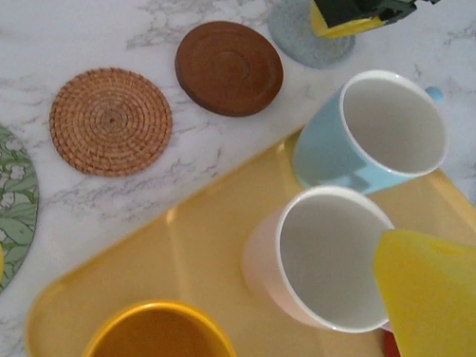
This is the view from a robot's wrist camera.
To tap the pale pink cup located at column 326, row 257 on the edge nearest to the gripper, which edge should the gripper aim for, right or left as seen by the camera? left
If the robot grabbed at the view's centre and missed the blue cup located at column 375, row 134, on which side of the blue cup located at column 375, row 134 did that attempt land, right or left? left
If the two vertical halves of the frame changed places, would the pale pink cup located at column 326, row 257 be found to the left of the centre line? yes
